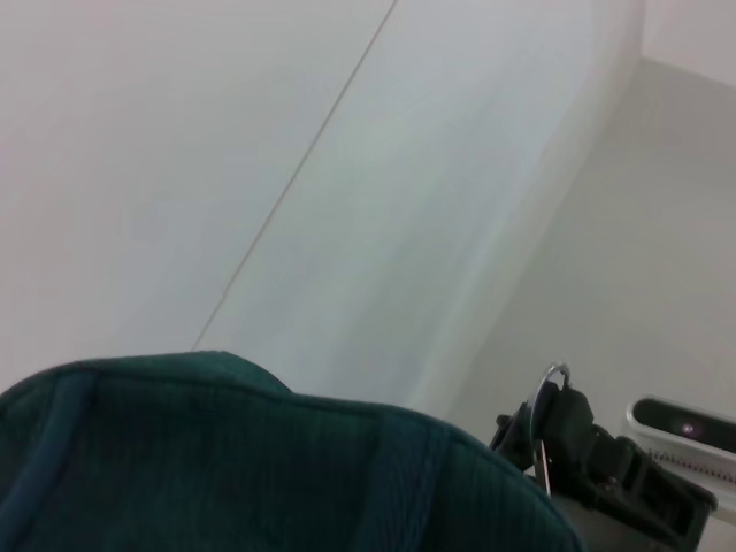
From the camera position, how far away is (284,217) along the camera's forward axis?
25.48 inches

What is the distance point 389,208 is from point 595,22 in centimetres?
56.7

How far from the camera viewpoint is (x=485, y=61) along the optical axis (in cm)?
85.4

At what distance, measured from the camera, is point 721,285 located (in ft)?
4.710

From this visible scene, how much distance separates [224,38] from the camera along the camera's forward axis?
0.486 meters

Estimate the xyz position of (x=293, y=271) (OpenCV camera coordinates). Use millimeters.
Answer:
(-68, -7, 706)

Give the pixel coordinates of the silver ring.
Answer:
(552,381)

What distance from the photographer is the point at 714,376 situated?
1405 millimetres

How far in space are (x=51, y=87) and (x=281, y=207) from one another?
263mm

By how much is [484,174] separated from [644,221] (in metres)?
0.621

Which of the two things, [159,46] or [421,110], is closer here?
[159,46]

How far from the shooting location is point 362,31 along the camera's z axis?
2.022 feet

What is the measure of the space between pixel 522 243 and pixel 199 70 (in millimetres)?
996

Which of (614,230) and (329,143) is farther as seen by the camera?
(614,230)

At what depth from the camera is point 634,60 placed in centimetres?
145.1

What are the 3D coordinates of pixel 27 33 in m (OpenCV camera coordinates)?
(-0.174, -0.128, 0.370)

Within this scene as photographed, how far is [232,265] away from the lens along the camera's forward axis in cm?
61.4

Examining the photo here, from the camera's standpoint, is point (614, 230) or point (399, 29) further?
point (614, 230)
